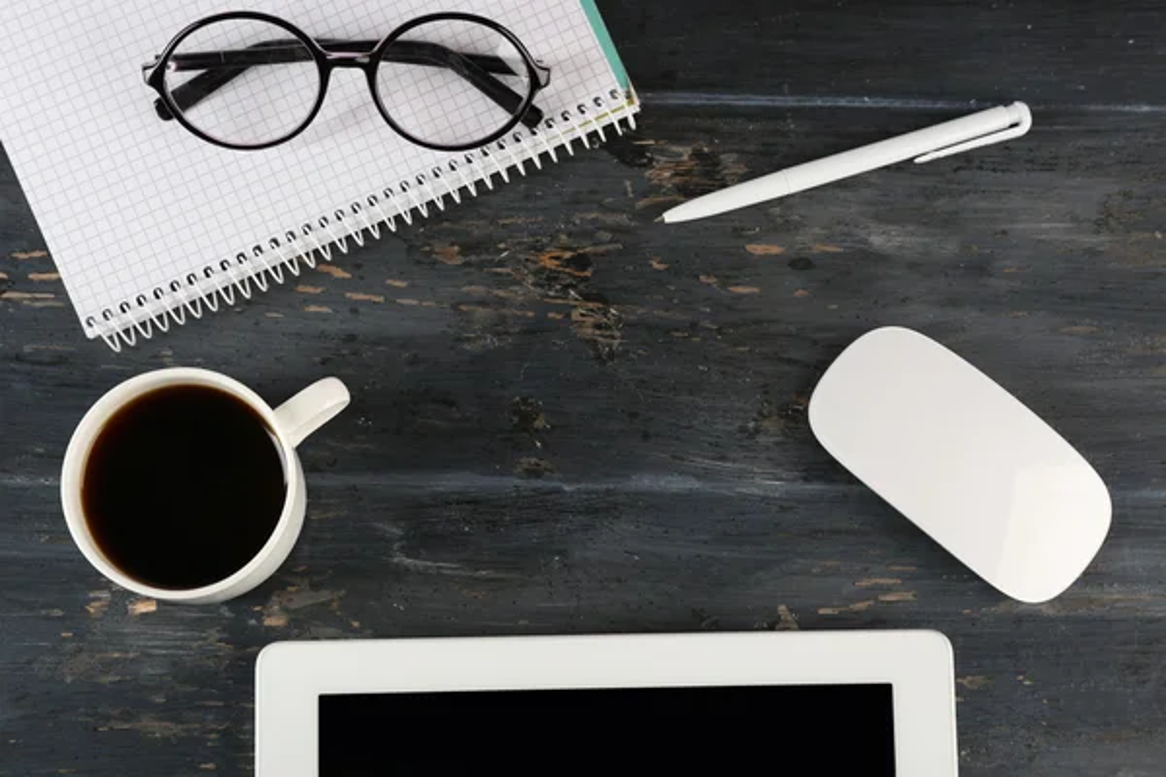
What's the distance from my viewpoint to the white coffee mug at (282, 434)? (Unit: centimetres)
around 54.0 centimetres

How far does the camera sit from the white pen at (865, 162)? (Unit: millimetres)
around 585 millimetres

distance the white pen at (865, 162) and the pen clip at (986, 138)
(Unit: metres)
around 0.044 metres

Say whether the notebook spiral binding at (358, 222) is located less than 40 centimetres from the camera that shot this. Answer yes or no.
no

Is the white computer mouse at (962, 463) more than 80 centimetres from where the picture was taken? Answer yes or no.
no

